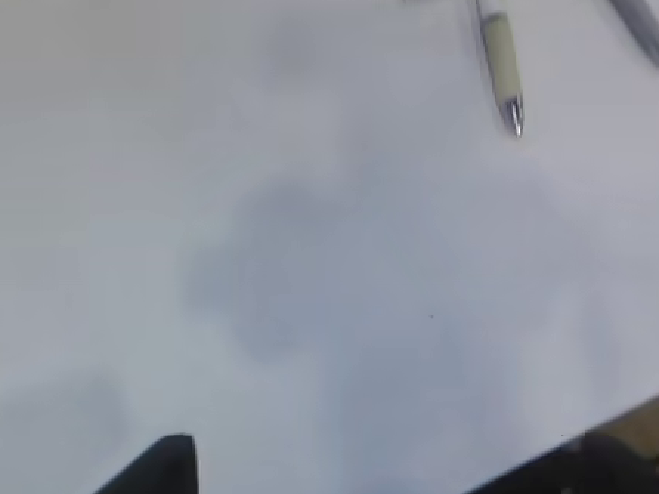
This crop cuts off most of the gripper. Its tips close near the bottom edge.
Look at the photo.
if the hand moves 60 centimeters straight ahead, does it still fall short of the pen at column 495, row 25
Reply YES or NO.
NO
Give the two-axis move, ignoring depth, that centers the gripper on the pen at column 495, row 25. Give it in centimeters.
Go 5.0 centimeters to the right and 6.8 centimeters up.
